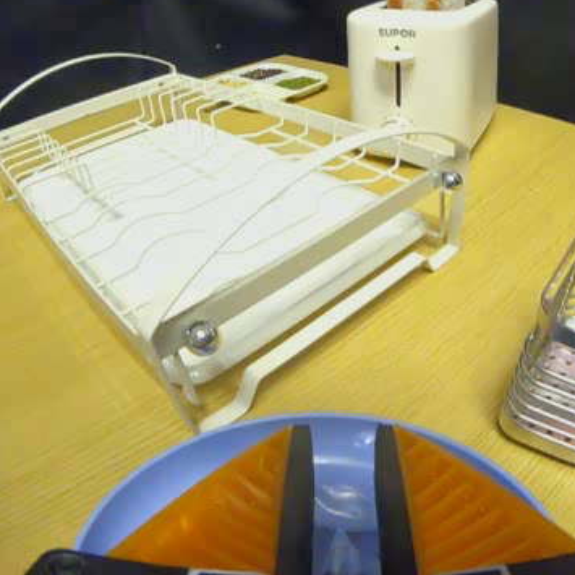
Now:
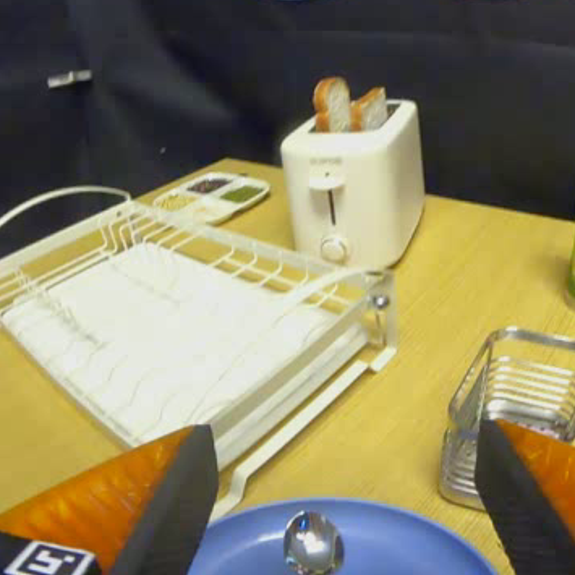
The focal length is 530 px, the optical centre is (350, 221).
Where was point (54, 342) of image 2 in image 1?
[66, 217]
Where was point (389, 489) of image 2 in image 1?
[437, 414]
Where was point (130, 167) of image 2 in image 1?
[182, 57]
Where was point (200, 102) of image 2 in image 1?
out of view
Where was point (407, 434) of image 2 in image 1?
[462, 349]
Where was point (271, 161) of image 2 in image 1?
[333, 51]
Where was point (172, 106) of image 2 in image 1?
[233, 0]
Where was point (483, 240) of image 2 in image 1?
[558, 152]
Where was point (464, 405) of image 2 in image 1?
[551, 303]
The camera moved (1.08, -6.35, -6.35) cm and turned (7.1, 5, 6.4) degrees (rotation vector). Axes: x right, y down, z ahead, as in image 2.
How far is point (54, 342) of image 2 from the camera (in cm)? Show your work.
Same point in image 1: (66, 217)
Lens distortion: too large to triangulate
Estimated depth ~ 48.0 cm
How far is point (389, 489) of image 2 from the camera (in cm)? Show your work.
Same point in image 1: (437, 414)
Lens distortion: too large to triangulate
Estimated depth ~ 32.1 cm
